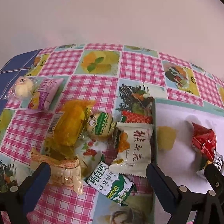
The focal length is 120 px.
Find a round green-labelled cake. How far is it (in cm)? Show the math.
Location: (101, 125)
Opposite edges: (87, 122), (114, 129)
Size in pixels = √((114 - 87)² + (129 - 122)²) = 28 px
True size ≈ 4.7 cm
Depth = focal length · true size / size in pixels = 120 · 4.7 / 28 = 20.1 cm
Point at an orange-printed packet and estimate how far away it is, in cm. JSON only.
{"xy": [63, 171], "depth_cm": 15.9}
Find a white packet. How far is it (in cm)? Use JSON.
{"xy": [132, 150], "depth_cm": 17.3}
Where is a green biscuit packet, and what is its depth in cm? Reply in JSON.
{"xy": [112, 181], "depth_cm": 16.3}
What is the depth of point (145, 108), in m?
0.236
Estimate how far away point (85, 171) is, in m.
0.197
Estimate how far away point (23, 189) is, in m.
0.062
